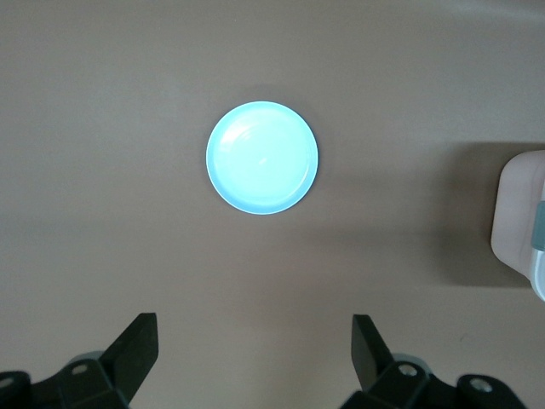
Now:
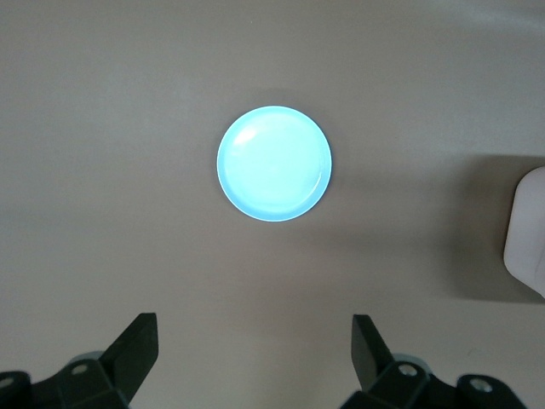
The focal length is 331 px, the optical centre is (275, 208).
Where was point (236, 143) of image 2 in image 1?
[224, 139]
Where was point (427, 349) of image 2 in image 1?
[419, 336]
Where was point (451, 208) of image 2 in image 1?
[438, 196]
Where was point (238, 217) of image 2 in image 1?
[229, 212]
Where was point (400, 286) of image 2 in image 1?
[391, 275]
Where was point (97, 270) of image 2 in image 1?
[93, 268]
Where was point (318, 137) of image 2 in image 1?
[304, 130]
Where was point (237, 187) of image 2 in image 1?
[227, 181]
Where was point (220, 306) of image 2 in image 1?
[214, 300]
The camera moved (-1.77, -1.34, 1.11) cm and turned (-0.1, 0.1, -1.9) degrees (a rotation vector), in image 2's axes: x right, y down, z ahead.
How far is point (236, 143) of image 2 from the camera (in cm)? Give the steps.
Same point in image 1: (224, 139)
Lens distortion: small
With the camera's turn undone = (224, 139) rotated by (0.1, -0.1, 1.9) degrees = (226, 137)
Parallax in x = 226 - 236 = -10 px
Pixels from centre = 226 - 275 = -49 px
Depth = (focal length * move right - pixels from centre * move ahead) / parallax = (331 * (-1.77) - (-49) * 1.11) / (-10) = (-585.87 - (-54.39)) / (-10) = -531.48 / (-10) = 53.1 cm
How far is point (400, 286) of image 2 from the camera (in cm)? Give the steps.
Same point in image 1: (391, 275)
Lens distortion: small
With the camera's turn undone = (391, 275) rotated by (0.1, -0.1, 1.9) degrees = (388, 278)
Parallax in x = 388 - 400 = -12 px
Pixels from centre = 388 - 275 = 113 px
Depth = (focal length * move right - pixels from centre * move ahead) / parallax = (331 * (-1.77) - 113 * 1.11) / (-12) = (-585.87 - 125.43) / (-12) = -711.3 / (-12) = 59.3 cm
